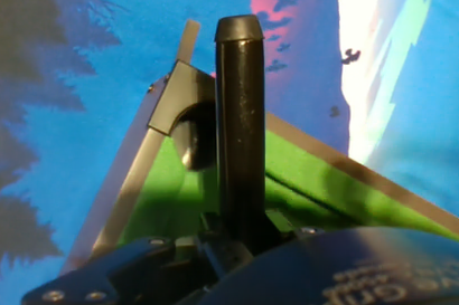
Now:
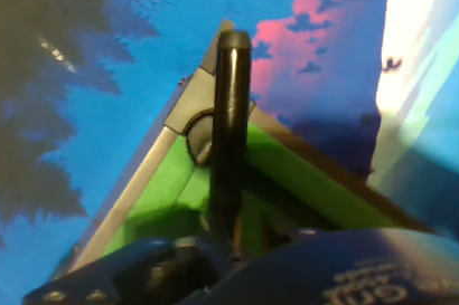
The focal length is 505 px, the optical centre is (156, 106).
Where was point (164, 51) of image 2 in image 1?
[127, 61]
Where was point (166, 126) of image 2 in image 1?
[150, 128]
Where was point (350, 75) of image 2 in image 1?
[315, 71]
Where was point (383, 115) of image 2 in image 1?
[351, 105]
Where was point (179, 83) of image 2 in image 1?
[149, 90]
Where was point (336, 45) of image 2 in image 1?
[297, 42]
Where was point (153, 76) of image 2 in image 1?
[119, 88]
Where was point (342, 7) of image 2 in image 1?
[297, 4]
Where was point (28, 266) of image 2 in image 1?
out of view
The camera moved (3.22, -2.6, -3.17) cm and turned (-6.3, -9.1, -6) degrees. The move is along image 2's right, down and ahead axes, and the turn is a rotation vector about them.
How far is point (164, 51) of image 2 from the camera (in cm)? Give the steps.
In image 1: (127, 61)
Lens distortion: small
Without the rotation = (127, 61) rotated by (6.3, 9.1, 6) degrees = (215, 5)
Disparity in x = 215 - 164 = 51 px
Pixels from centre = 215 - 156 = 59 px
Depth = (focal length * move right - pixels from centre * move ahead) / disparity = (505 * 3.22 - 59 * (-3.17)) / 51 = (1626.1 - (-187.03)) / 51 = 1813.13 / 51 = 35.6 cm
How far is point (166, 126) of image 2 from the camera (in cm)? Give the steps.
In image 1: (150, 128)
Lens distortion: small
Without the rotation = (150, 128) rotated by (6.3, 9.1, 6) degrees = (231, 76)
Disparity in x = 231 - 166 = 65 px
Pixels from centre = 231 - 156 = 75 px
Depth = (focal length * move right - pixels from centre * move ahead) / disparity = (505 * 3.22 - 75 * (-3.17)) / 65 = (1626.1 - (-237.75)) / 65 = 1863.85 / 65 = 28.7 cm
